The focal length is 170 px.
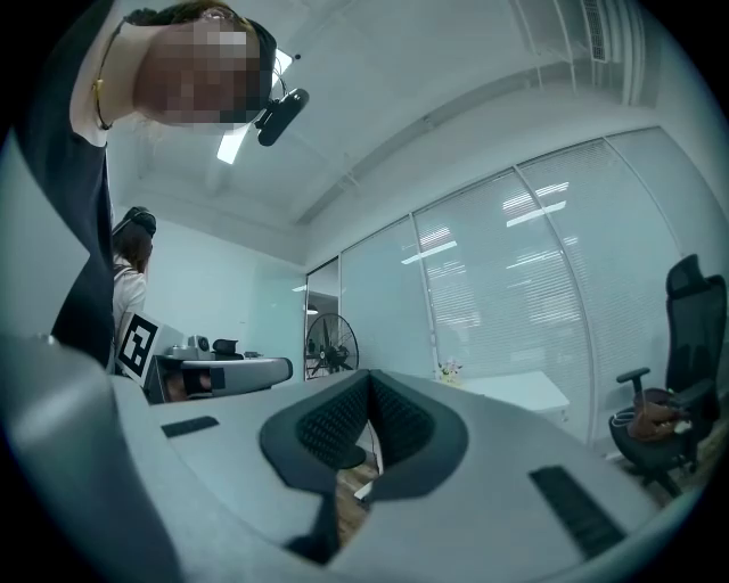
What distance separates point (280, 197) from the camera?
252.6 cm

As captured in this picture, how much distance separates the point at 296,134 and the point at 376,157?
111.9cm

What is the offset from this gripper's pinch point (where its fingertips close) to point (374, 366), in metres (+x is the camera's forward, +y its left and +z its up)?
(1.472, -0.072, -0.706)

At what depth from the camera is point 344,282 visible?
211.3cm

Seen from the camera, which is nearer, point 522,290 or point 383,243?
point 522,290

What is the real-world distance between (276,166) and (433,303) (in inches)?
105.73

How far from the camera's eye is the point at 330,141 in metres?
1.75

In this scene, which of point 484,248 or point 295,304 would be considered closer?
point 484,248

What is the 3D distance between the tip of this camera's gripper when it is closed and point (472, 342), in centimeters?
126.2

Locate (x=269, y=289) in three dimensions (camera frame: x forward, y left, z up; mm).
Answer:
(2316, 1432, -30)

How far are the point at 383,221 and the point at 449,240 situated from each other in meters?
0.81

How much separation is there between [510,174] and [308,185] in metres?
2.59

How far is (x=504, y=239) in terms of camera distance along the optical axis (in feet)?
3.40

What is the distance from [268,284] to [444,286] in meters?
2.31

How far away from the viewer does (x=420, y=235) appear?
154.0 cm

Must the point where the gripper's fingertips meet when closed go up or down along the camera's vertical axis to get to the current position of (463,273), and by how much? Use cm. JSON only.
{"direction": "up", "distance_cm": 15.9}

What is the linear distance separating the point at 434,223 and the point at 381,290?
2.691 feet

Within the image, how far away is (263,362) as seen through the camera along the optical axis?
14.1cm

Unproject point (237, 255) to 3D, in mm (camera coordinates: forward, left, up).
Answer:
(2086, 1843, 456)

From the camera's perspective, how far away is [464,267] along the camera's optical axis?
1.22 meters

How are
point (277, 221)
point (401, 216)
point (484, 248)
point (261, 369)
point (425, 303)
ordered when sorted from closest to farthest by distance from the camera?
point (261, 369) → point (484, 248) → point (425, 303) → point (401, 216) → point (277, 221)

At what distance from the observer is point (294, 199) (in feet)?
8.58

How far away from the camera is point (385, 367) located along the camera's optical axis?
1492mm

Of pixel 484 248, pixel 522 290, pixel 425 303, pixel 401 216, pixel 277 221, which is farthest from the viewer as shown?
pixel 277 221

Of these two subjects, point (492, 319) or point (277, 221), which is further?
point (277, 221)

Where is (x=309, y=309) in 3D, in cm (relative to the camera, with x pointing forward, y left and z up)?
(265.2, 92.8, -34.1)

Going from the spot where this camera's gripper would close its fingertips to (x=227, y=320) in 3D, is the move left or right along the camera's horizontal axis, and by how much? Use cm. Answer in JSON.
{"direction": "left", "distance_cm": 174.8}
